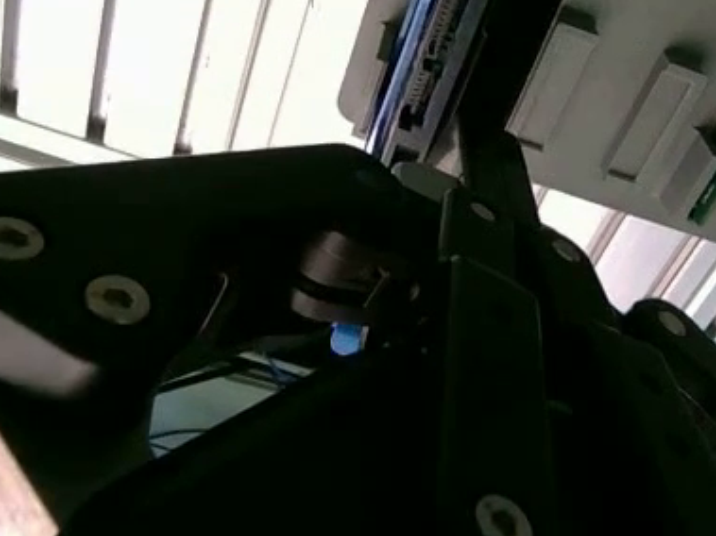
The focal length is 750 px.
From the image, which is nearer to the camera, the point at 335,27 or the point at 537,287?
the point at 537,287

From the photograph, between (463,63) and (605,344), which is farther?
(463,63)

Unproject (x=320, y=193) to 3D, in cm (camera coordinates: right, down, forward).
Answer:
(-0.5, -1.1, 10.8)

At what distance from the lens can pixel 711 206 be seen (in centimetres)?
29.2

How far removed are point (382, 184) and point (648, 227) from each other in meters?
0.260

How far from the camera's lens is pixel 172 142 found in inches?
13.63

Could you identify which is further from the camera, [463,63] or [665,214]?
[665,214]

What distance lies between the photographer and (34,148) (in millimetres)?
356

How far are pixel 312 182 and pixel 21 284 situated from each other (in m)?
0.045

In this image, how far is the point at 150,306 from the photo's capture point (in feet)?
0.259

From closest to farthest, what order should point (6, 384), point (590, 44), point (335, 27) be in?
point (6, 384), point (590, 44), point (335, 27)

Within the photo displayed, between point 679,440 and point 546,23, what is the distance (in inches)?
3.45

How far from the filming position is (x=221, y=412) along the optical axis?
1459 mm

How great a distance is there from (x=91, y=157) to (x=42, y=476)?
307 mm

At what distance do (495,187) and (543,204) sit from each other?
211 mm

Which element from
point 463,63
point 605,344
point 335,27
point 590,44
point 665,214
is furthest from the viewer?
point 665,214

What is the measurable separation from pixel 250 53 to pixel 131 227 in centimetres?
24.4

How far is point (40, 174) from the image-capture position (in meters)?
0.091

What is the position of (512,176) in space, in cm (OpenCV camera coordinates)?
(3.0, -1.8, 14.2)

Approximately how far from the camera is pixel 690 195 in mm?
295

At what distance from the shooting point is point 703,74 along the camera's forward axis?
281 millimetres

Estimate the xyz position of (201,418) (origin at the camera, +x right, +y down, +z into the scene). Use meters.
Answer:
(-0.296, 0.284, 1.478)

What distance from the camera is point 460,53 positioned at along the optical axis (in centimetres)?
14.6
